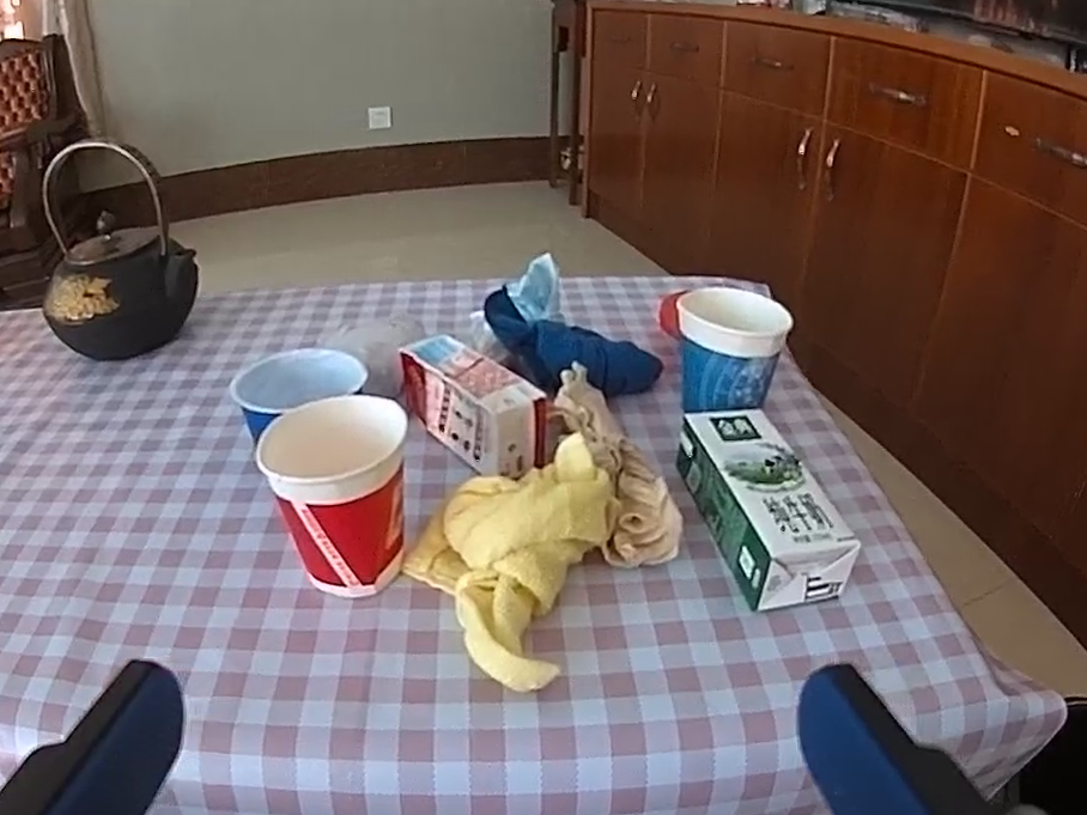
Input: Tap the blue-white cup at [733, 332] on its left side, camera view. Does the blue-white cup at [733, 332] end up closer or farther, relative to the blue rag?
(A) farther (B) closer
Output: A
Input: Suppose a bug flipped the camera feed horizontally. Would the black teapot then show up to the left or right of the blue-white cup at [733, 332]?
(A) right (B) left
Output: A
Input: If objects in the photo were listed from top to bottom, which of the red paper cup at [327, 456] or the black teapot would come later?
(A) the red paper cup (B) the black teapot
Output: A
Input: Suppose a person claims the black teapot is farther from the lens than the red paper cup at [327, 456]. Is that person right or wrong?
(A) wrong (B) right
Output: B
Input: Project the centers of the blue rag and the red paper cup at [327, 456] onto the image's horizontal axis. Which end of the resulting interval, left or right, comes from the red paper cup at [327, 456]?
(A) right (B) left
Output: B
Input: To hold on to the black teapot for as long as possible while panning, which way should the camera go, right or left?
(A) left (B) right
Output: A
